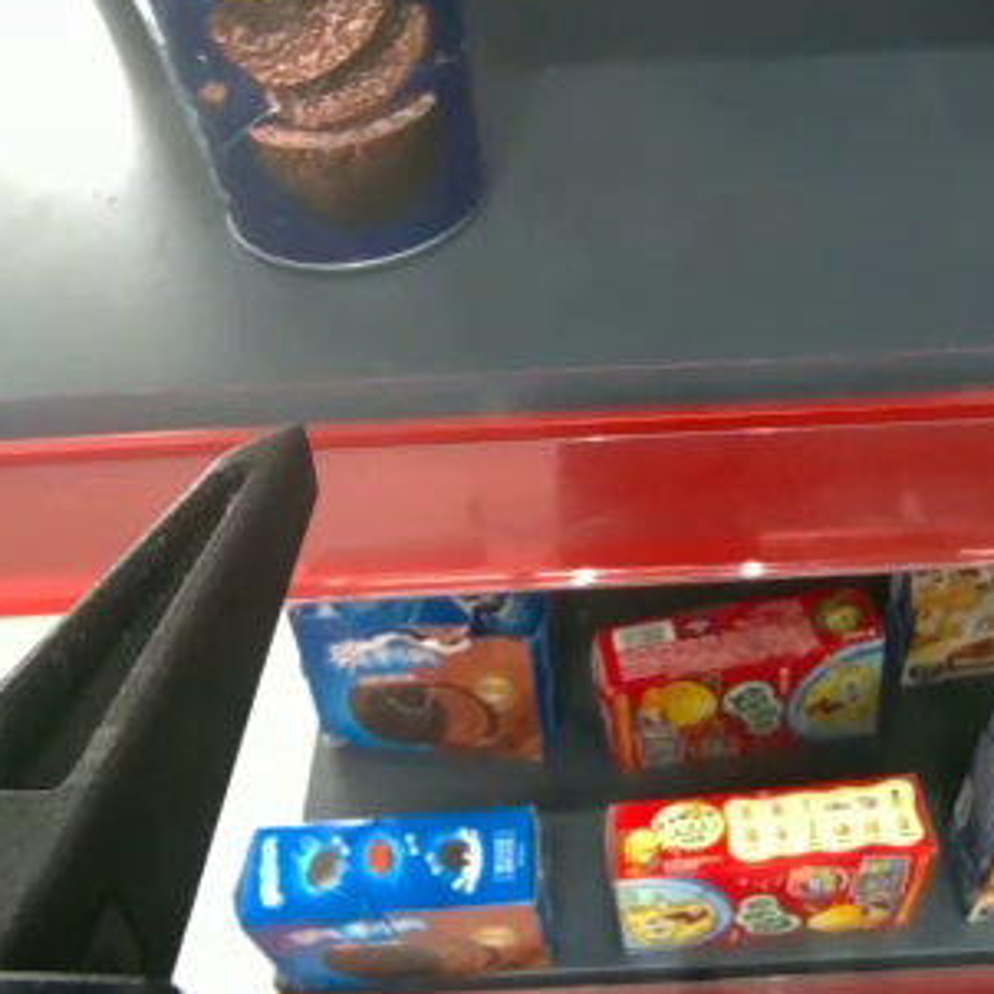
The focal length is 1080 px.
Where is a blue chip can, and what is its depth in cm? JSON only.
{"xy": [324, 97], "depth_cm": 22.3}
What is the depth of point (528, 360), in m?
0.23
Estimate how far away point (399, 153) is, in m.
0.24
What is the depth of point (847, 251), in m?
0.25
